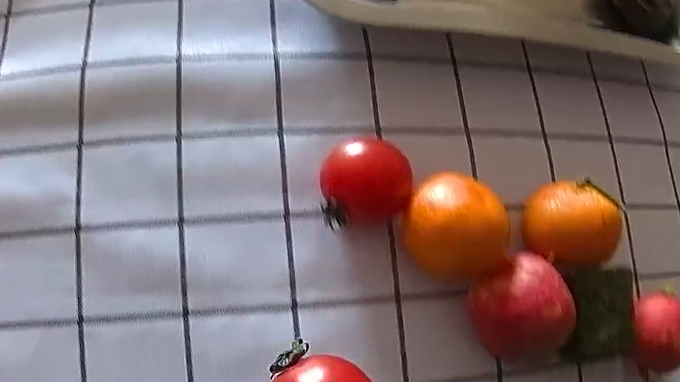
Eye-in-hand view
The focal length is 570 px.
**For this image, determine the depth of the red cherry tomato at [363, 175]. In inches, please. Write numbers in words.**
eight inches

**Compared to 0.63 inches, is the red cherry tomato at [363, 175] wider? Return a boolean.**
true

